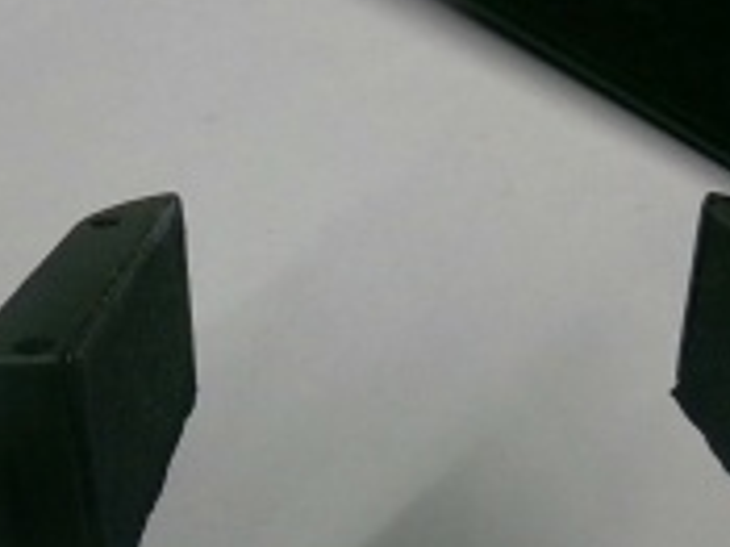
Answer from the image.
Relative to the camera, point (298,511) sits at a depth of 13.7cm.
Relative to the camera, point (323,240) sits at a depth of 17.1cm.
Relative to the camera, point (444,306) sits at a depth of 16.0cm.
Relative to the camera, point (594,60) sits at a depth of 19.5cm.
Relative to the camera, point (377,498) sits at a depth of 13.8cm.
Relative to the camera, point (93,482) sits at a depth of 7.6cm.
